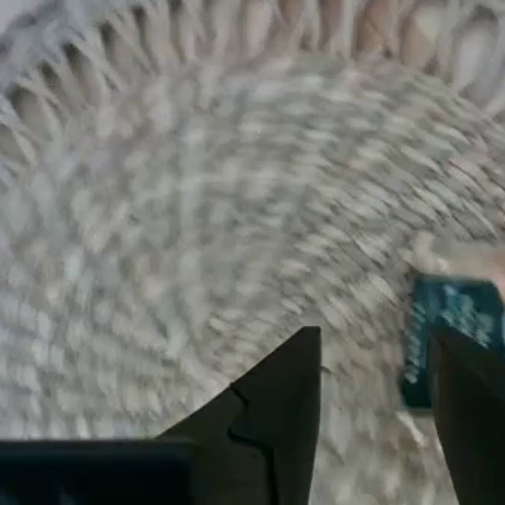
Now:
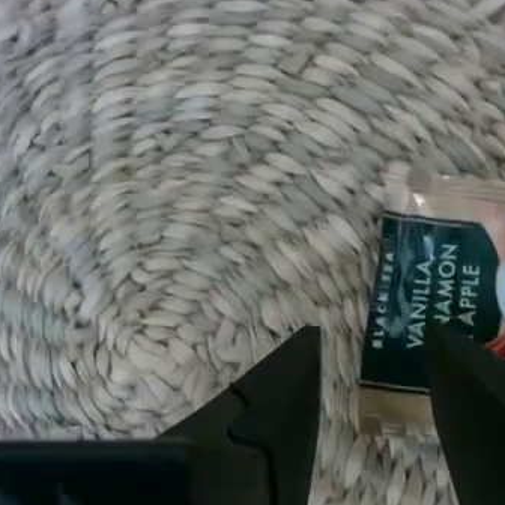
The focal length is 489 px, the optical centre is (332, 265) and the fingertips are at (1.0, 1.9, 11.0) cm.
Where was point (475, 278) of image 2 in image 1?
[489, 326]
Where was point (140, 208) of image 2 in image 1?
[215, 268]
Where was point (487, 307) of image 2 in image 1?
[497, 347]
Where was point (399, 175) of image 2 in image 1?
[425, 242]
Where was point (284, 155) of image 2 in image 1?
[332, 226]
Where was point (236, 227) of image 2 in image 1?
[295, 284]
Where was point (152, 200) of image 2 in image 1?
[225, 262]
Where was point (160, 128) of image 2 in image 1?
[232, 205]
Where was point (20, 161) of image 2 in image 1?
[119, 231]
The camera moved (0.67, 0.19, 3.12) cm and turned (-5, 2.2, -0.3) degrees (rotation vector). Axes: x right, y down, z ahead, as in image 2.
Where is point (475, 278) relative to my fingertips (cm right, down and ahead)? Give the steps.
Match in image 1: (489, 326)
Lens distortion: small
Without the rotation = (489, 326) rotated by (5, -2.2, 0.3) degrees = (467, 283)
Disparity in x = 467 − 475 = -8 px, too small to triangulate
Estimated depth ≈ 11.1 cm
Right of the camera = (x − centre x) × depth / focal length = (475 − 332) × 11.1 / 489 = 3.2 cm
Down from the camera = (y − centre y) × depth / focal length = (278 − 265) × 11.1 / 489 = 0.3 cm
From the fingertips = (right, down, depth) − fingertips = (3.2, 0.3, 11.1) − (1.0, 1.9, 11.0) = (2.2, -1.6, 0.1) cm
Between the fingers? maybe
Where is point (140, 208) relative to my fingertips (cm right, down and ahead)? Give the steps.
Match in image 1: (215, 268)
Lens distortion: small
Without the rotation = (215, 268) rotated by (5, -2.2, 0.3) degrees = (195, 224)
Disparity in x = 195 − 140 = 55 px
Pixels from centre = 195 − 332 = -137 px
Depth = (focal length × move right − pixels from centre × move ahead) / disparity = (489 × 0.67 − (-137) × 3.12) / 55 = (327.63 − (-427.44)) / 55 = 755.07 / 55 = 13.7 cm
Right of the camera = (x − centre x) × depth / focal length = (140 − 332) × 13.7 / 489 = -5.4 cm
Down from the camera = (y − centre y) × depth / focal length = (208 − 265) × 13.7 / 489 = -1.6 cm
From the fingertips = (right, down, depth) − fingertips = (-5.4, -1.6, 13.7) − (1.0, 1.9, 11.0) = (-6.4, -3.5, 2.7) cm
Between the fingers? no
